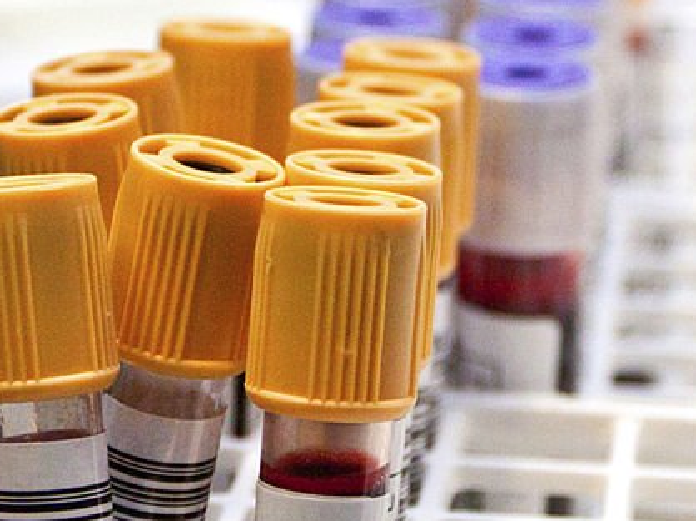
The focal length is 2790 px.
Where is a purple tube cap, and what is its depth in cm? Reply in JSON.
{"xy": [530, 35], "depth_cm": 35.4}
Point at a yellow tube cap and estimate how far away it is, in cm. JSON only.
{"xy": [187, 252], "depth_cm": 27.5}
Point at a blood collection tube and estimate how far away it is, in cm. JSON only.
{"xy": [177, 390], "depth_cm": 28.4}
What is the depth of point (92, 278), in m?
0.270
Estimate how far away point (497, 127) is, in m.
0.334
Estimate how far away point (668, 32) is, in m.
0.473
